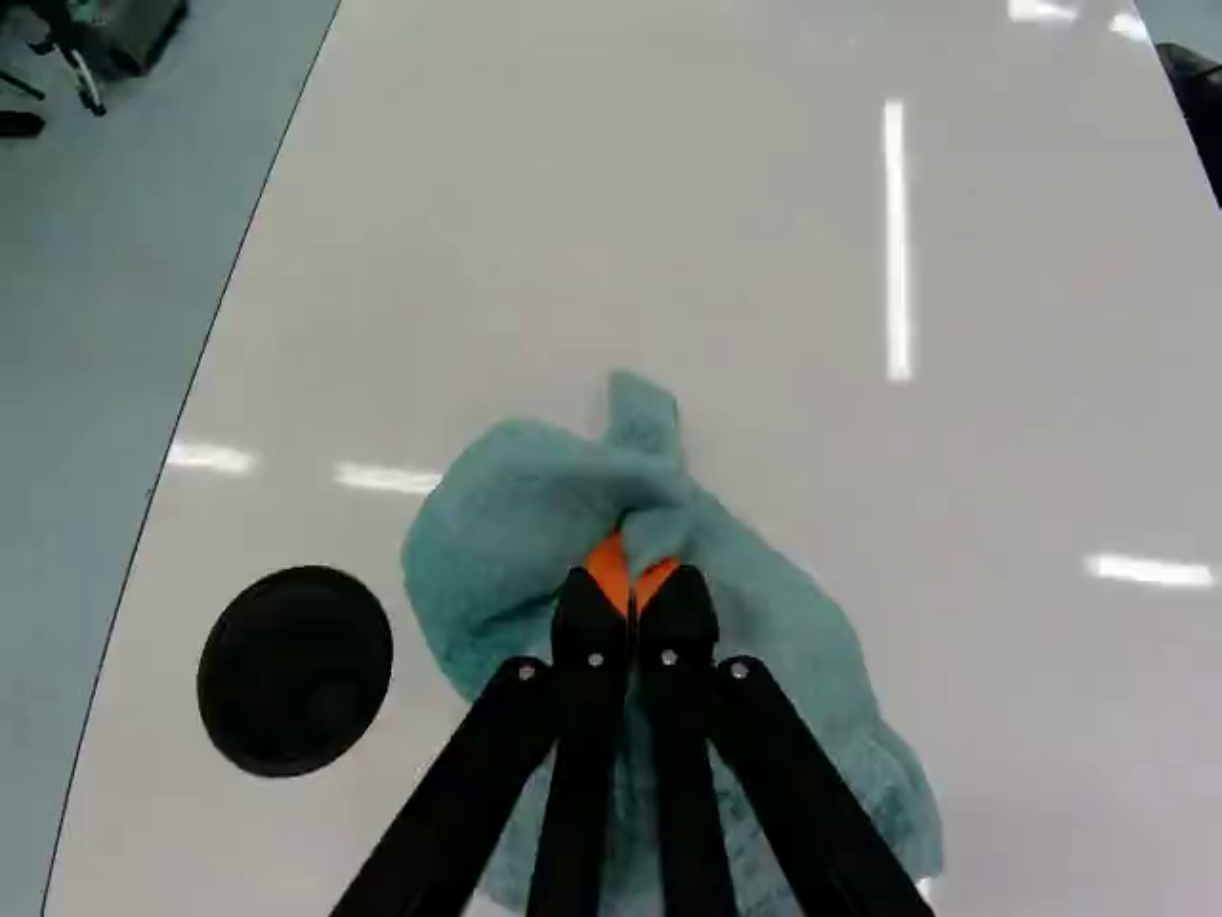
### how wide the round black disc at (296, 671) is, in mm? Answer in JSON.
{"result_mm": 90}

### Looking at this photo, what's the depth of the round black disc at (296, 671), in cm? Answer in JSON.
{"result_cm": 20.2}

